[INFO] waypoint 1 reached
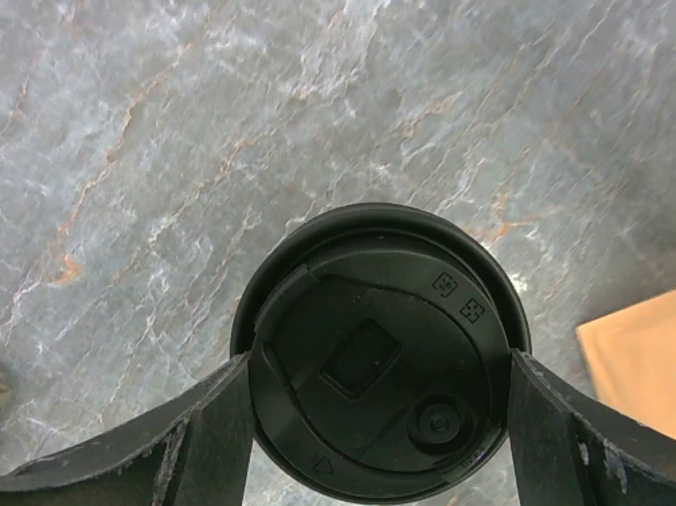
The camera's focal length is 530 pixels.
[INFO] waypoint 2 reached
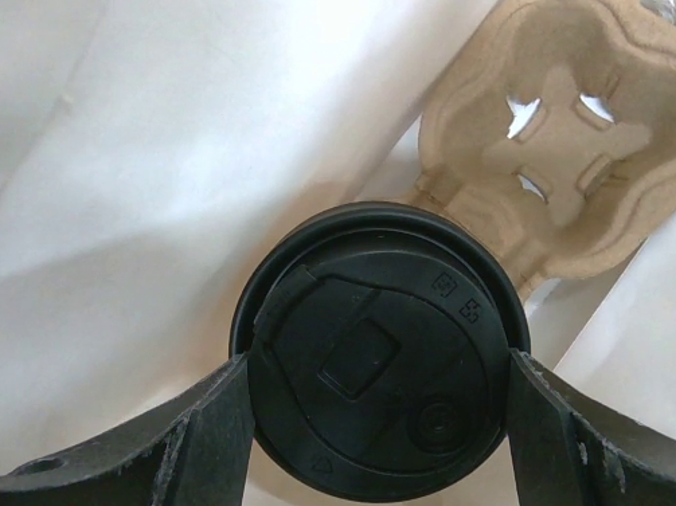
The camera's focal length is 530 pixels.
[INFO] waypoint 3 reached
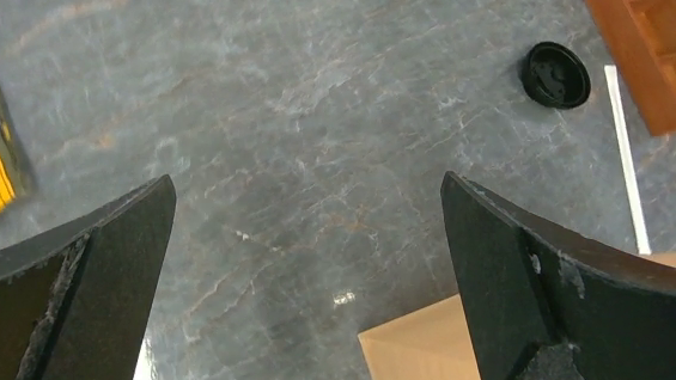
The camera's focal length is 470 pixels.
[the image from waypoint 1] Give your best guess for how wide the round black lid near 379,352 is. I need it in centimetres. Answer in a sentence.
The round black lid near 379,352 measures 7.7 centimetres across.

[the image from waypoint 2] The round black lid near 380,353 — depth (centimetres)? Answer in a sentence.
From the lens, the round black lid near 380,353 is about 14.2 centimetres away.

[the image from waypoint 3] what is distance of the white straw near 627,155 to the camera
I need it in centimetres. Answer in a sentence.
Relative to the camera, the white straw near 627,155 sits at a depth of 57.5 centimetres.

